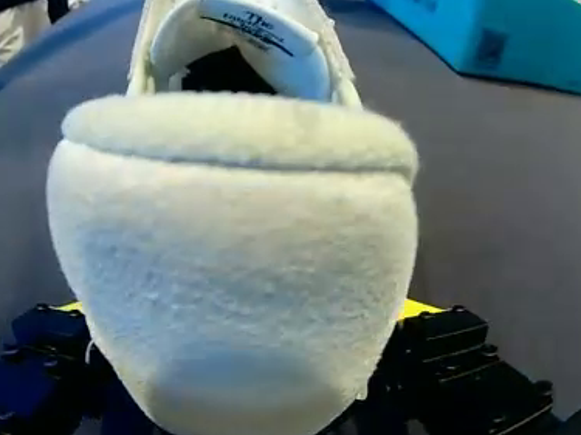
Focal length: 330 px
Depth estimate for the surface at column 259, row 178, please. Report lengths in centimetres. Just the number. 4.5
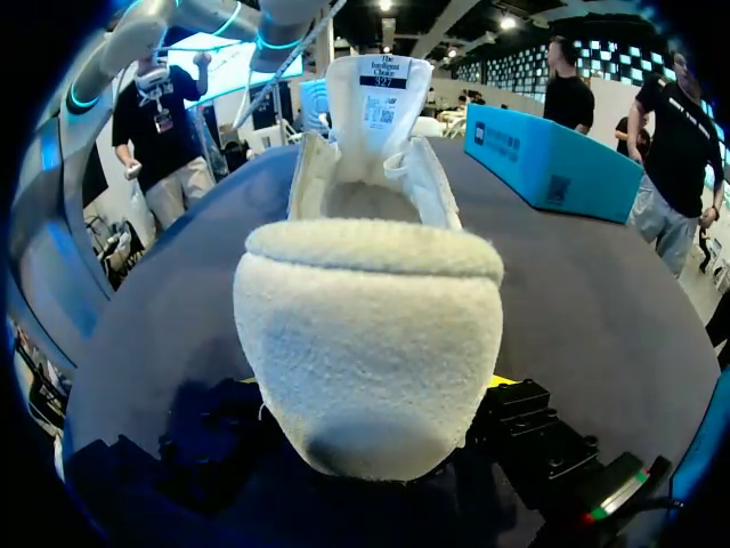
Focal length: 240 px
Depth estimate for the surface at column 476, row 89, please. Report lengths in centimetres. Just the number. 425.5
